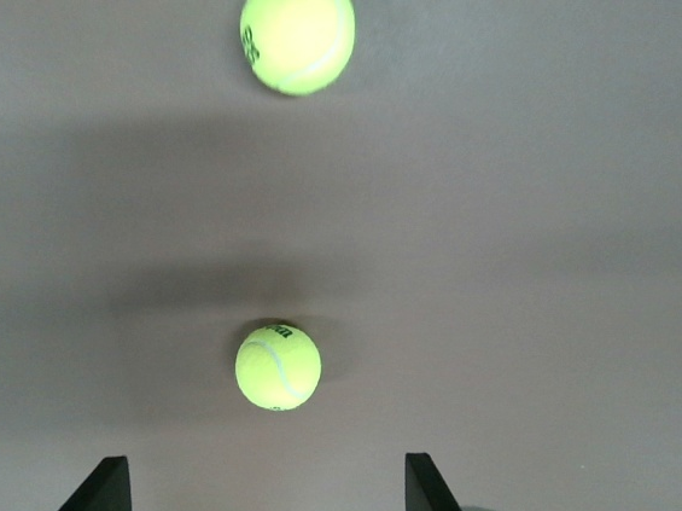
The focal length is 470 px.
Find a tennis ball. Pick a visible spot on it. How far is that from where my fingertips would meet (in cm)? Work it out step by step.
Where the fingertips would meet: pixel (268, 462), depth ≈ 16.4 cm
Tennis ball: pixel (297, 41), depth ≈ 25.3 cm
Forward = object depth - fingertip depth = 25.3 - 16.4 = 8.9 cm
Right of the fingertips ≈ 1.0 cm
Down from the fingertips ≈ -19.6 cm
Total distance = sqrt(forward^2 + right^2 + down^2) = sqrt(8.9^2 + 1.0^2 + (-19.6)^2) = 21.5 cm
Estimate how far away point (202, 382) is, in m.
0.408
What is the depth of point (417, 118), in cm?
32.3
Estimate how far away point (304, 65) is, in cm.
26.0
